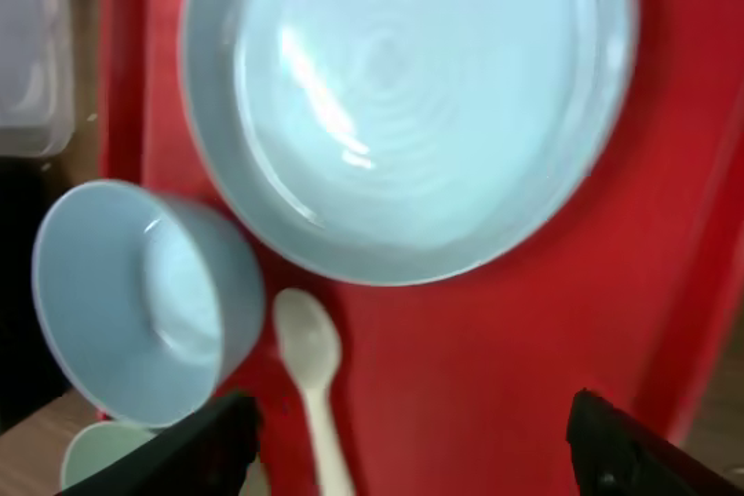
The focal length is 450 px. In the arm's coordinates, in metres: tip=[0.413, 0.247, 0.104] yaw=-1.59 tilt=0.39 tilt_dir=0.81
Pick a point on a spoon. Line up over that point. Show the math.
Spoon: pixel (309, 339)
Going straight down, the gripper lands at: (483, 285)
Offset right in the picture ≈ -0.084 m
Offset up in the picture ≈ -0.033 m
Picture right, in the arm's axes = (cos(yaw), sin(yaw)) = (cos(-1.59), sin(-1.59)) = (-0.019, -1.000)
Picture up, in the arm's axes = (-sin(yaw), cos(yaw)) = (1.000, -0.019)
Move = offset right × picture right + offset up × picture up = -0.084 × (-0.019, -1.000) + (-0.033) × (1.000, -0.019) = (-0.031, 0.085) m
Target = tip + move = (0.413, 0.247) + (-0.031, 0.085) = (0.382, 0.332) m
Distance to move = √((-0.031)² + 0.085²) = 0.090 m
Lined up to begin with (within 0.02 m)? 0.090 ≥ 0.02, so no
